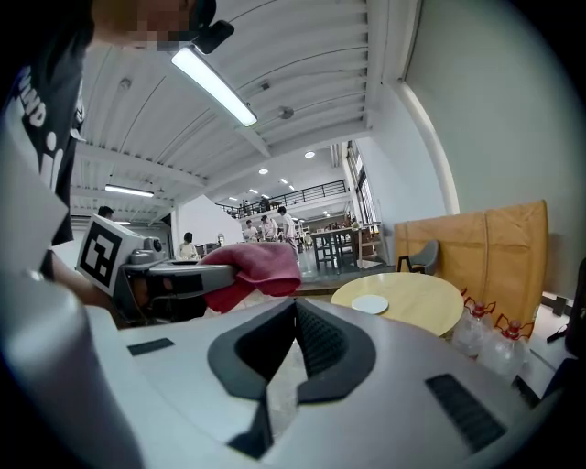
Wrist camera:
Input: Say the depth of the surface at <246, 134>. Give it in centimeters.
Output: 188.4 centimeters.
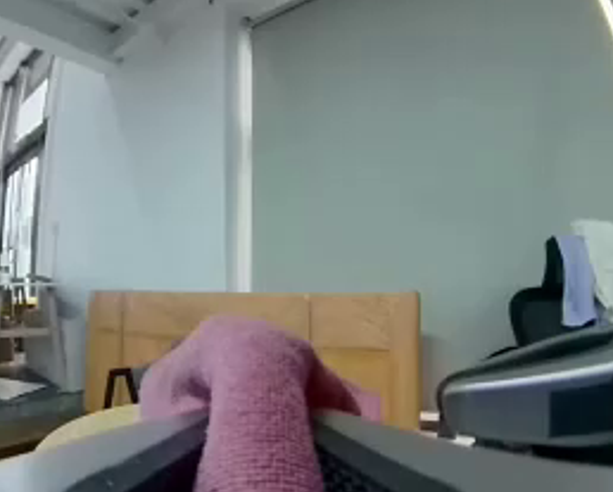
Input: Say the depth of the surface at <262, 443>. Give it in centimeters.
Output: 7.3 centimeters.
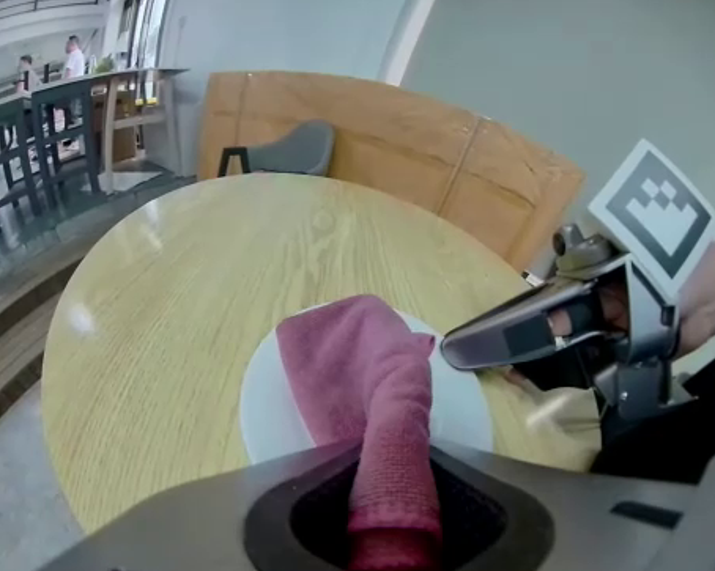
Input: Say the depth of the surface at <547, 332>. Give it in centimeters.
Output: 11.2 centimeters.
